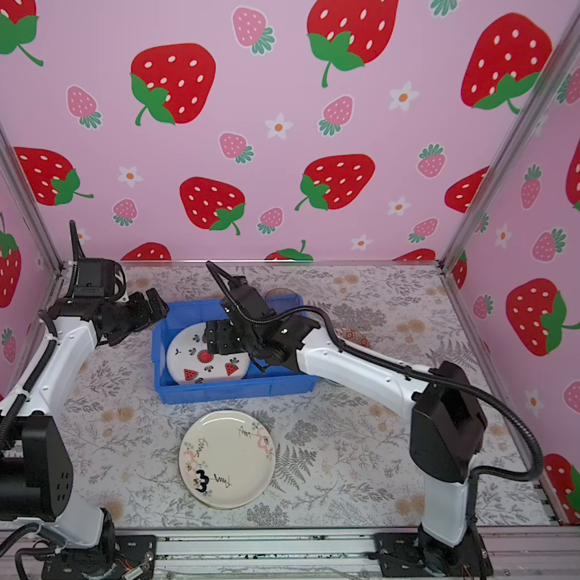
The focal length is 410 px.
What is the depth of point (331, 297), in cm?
116.6
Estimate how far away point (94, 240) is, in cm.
122.0
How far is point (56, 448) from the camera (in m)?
0.457
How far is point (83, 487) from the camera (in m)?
0.841
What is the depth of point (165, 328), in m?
1.064
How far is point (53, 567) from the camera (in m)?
0.743
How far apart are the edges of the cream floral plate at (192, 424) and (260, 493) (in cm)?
19.8
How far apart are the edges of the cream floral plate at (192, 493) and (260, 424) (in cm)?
19.8
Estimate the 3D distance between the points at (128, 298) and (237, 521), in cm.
48.2
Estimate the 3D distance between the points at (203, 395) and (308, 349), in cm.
40.6
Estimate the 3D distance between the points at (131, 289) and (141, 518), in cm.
60.4
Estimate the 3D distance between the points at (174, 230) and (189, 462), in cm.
64.1
